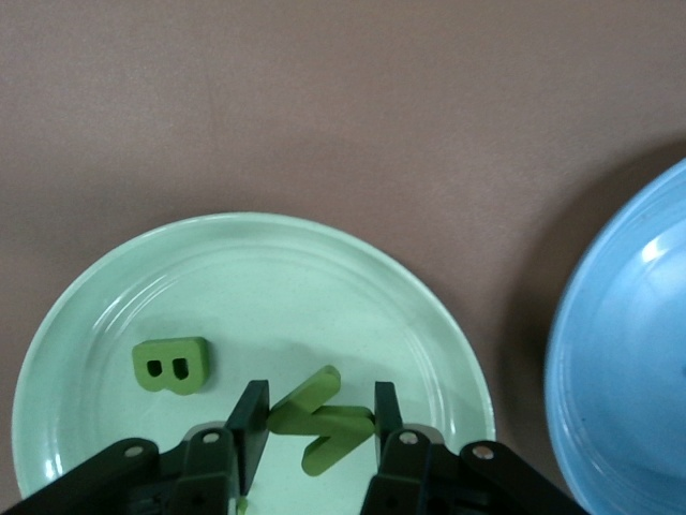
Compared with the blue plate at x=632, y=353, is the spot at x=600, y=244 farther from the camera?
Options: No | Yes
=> No
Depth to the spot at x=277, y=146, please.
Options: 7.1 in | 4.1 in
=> 7.1 in
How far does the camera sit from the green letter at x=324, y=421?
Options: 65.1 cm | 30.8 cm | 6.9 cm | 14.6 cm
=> 14.6 cm
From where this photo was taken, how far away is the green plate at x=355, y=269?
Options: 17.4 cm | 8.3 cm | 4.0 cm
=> 17.4 cm
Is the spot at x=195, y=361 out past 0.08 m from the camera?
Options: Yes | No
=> Yes
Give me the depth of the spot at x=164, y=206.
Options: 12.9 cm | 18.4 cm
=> 18.4 cm
